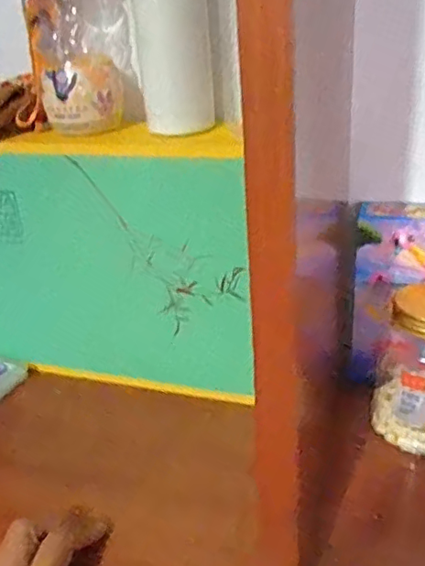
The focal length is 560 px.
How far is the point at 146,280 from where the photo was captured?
1.697ft

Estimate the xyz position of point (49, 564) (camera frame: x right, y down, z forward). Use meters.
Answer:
(-0.105, 0.181, 0.370)

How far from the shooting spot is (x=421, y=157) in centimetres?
48.1

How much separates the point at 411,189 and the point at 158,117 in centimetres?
23.0

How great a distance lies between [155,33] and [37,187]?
170 millimetres

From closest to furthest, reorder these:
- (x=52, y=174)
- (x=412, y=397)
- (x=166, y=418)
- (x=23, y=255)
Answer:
(x=412, y=397)
(x=52, y=174)
(x=23, y=255)
(x=166, y=418)

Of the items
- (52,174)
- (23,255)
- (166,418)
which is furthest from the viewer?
(166,418)

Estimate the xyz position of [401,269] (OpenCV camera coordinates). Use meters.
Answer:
(0.163, -0.012, 0.486)

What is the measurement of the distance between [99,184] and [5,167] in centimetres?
8.9

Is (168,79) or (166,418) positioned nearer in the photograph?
(168,79)

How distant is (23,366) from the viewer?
1.956 feet

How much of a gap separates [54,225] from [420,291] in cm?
33.3

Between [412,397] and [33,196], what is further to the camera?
[33,196]

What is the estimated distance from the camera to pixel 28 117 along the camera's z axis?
0.502 meters

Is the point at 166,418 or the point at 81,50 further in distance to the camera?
the point at 166,418

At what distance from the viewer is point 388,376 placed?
49.8cm

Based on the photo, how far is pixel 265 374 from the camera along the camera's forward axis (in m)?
0.277

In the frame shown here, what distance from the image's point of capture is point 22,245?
0.548m

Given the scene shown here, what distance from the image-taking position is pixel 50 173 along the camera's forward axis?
1.599 feet

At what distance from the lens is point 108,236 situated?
51.5cm

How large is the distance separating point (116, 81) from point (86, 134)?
0.180 feet

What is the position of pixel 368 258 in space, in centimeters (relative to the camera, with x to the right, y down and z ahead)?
(13.7, -2.2, 49.3)

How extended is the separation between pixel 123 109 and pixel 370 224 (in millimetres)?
243
